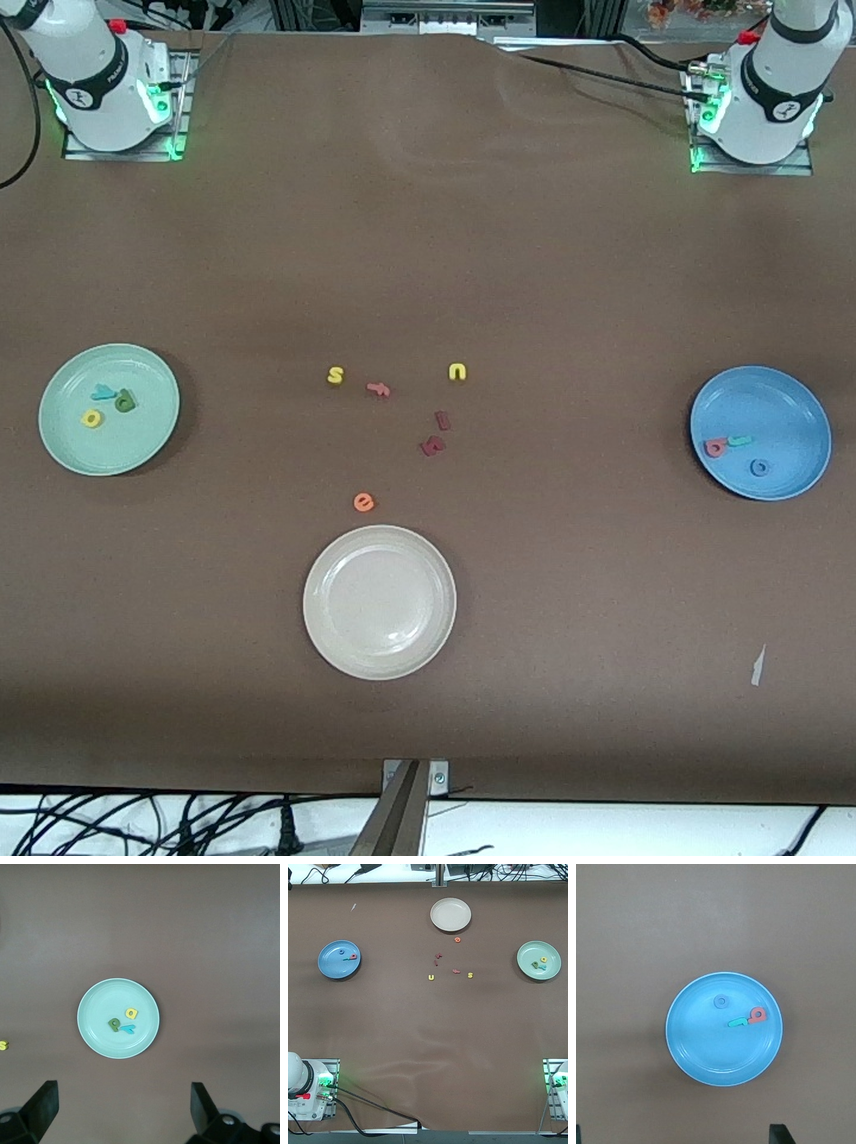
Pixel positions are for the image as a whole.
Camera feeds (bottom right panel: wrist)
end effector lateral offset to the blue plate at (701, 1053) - right by 0.019 metres
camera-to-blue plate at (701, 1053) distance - 0.559 metres
